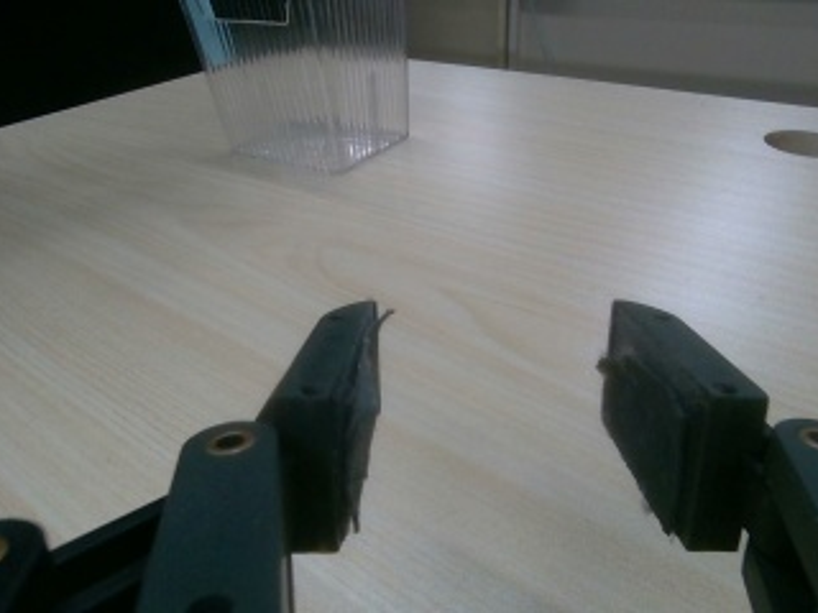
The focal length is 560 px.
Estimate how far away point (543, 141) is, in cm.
37.2
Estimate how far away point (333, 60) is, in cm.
30.3
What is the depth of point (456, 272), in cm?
25.1
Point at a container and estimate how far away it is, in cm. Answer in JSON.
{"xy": [302, 57], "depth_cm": 30.0}
